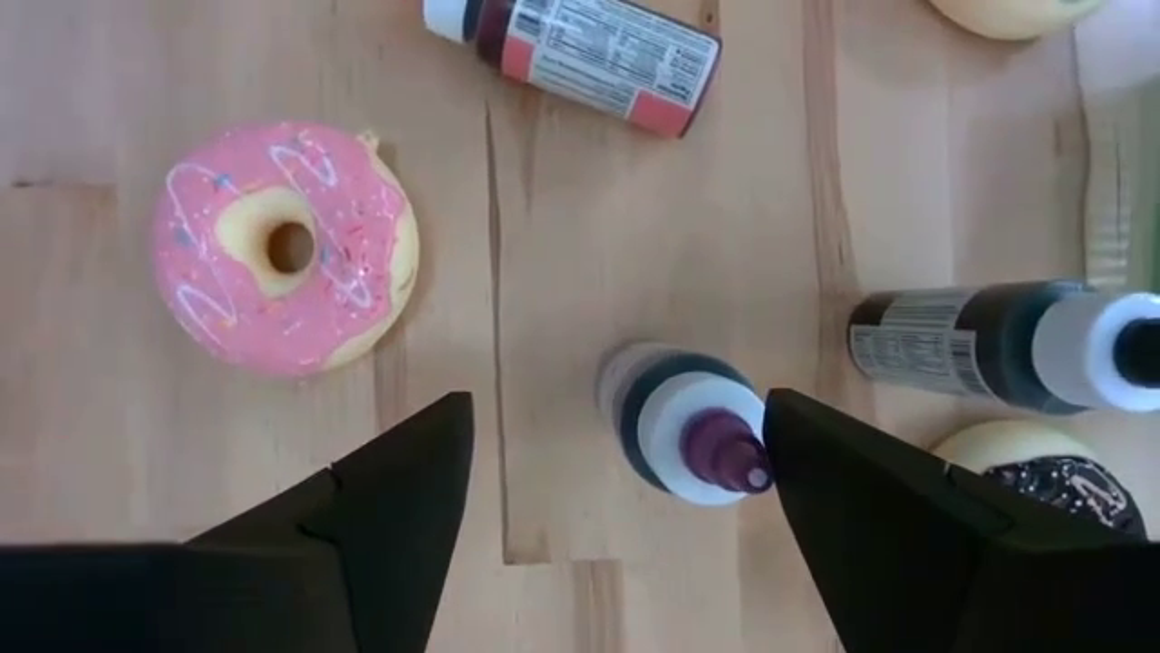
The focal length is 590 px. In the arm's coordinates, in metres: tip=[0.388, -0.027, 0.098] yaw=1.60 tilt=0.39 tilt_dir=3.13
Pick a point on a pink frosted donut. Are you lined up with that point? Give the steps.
Pink frosted donut: at (283, 245)
Spot straight below the gripper: (618, 401)
Offset right in the image ≈ -0.111 m
Offset up in the image ≈ 0.046 m
Image right, in the arm's axes = (cos(yaw), sin(yaw)) = (cos(1.60), sin(1.60)) = (-0.029, 1.000)
Image up, in the arm's axes = (-sin(yaw), cos(yaw)) = (-1.000, -0.029)
Move = offset right · image right + offset up · image up = -0.111 · (-0.029, 1.000) + 0.046 · (-1.000, -0.029) = (-0.043, -0.112) m
Goal = tip + move = (0.388, -0.027) + (-0.043, -0.112) = (0.345, -0.139) m
Length of the move = √((-0.043)² + (-0.112)²) = 0.120 m
Lined up (within 0.02 m)? 0.120 ≥ 0.02, so no
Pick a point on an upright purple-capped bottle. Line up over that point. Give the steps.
Upright purple-capped bottle: at (689, 427)
Spot straight below the gripper: (618, 401)
Offset right in the image ≈ 0.012 m
Offset up in the image ≈ -0.002 m
Image right, in the arm's axes = (cos(yaw), sin(yaw)) = (cos(1.60), sin(1.60)) = (-0.029, 1.000)
Image up, in the arm's axes = (-sin(yaw), cos(yaw)) = (-1.000, -0.029)
Move = offset right · image right + offset up · image up = 0.012 · (-0.029, 1.000) + (-0.002) · (-1.000, -0.029) = (0.002, 0.012) m
Goal = tip + move = (0.388, -0.027) + (0.002, 0.012) = (0.390, -0.015) m
Length of the move = √(0.002² + 0.012²) = 0.012 m
Lined up before the move (within 0.02 m)? 0.012 < 0.02, so yes
